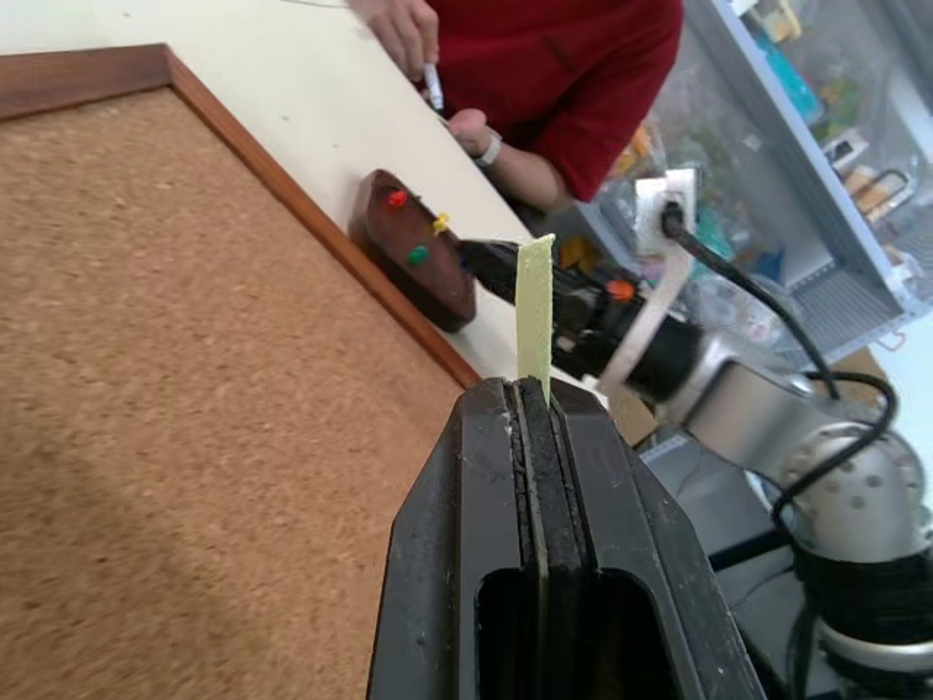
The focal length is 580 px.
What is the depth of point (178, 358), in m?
0.161
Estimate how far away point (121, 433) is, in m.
0.137
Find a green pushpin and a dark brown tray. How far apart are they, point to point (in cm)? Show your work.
Green pushpin: pixel (416, 258), depth ≈ 31.9 cm
Dark brown tray: pixel (439, 285), depth ≈ 33.2 cm
Difference across the image ≈ 1.8 cm
Depth difference = 33.2 - 31.9 = 1.3 cm
Straight-line distance = √(difference across the image² + depth difference²) = √(1.8² + 1.3²) = 2.2 cm
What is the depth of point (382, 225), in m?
0.316
